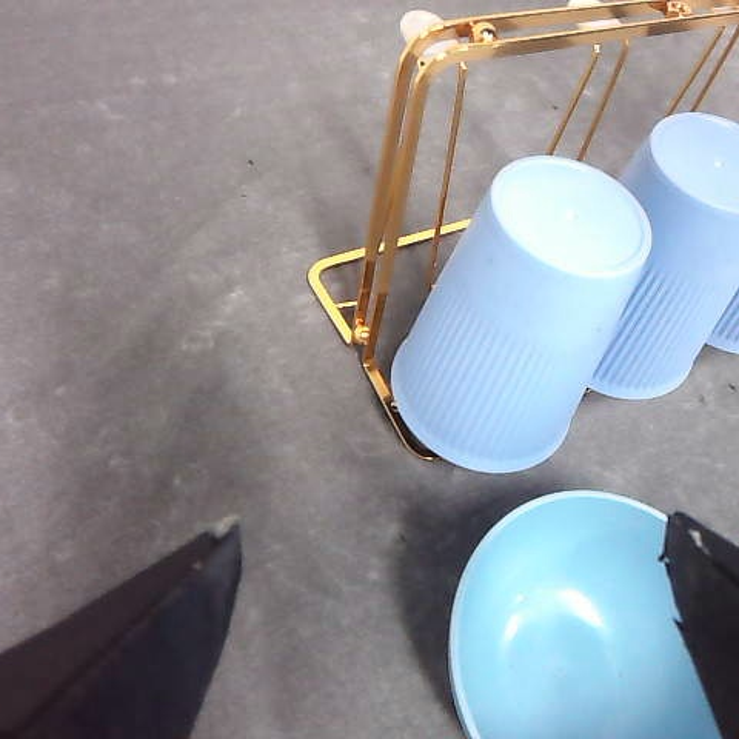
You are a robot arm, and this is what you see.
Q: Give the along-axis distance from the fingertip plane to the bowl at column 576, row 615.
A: 14.1 centimeters
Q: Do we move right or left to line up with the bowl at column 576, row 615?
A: Right
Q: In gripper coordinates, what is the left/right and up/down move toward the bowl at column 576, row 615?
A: 5.1 centimeters to the right, 13.4 centimeters down
